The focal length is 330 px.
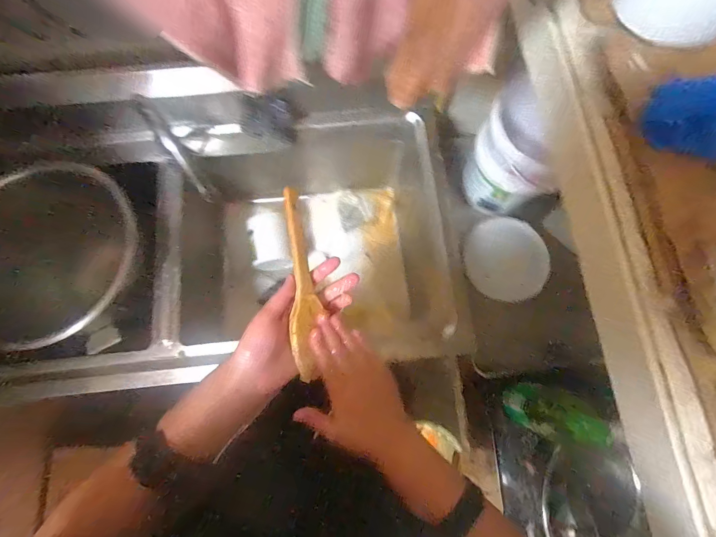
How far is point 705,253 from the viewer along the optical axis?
0.921 feet

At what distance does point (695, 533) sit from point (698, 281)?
7.61 inches

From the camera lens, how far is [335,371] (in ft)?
1.176

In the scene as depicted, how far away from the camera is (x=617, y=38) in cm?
32.8

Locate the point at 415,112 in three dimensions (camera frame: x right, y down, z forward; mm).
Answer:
(128, -346, 721)

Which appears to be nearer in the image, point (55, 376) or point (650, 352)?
point (650, 352)

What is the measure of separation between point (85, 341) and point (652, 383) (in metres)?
0.851

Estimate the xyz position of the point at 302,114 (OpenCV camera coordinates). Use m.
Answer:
(-0.125, -0.350, 0.738)

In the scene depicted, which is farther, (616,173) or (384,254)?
(384,254)

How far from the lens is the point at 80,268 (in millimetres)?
634

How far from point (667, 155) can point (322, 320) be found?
1.205 ft

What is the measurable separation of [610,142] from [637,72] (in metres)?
0.078

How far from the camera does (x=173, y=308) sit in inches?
25.52

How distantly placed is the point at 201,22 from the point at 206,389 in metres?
0.317

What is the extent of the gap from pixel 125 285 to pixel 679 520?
833 mm

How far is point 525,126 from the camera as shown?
1.945 ft

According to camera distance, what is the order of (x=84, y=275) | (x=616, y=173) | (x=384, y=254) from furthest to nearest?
(x=384, y=254) → (x=84, y=275) → (x=616, y=173)

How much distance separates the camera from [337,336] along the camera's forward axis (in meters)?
0.364

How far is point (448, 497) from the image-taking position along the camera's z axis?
0.335 metres

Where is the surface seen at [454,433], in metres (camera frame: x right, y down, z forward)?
(0.227, 0.388, 0.765)

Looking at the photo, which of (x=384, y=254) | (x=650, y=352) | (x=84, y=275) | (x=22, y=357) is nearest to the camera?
(x=650, y=352)

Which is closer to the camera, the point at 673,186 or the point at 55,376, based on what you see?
the point at 673,186

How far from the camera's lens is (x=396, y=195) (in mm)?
884
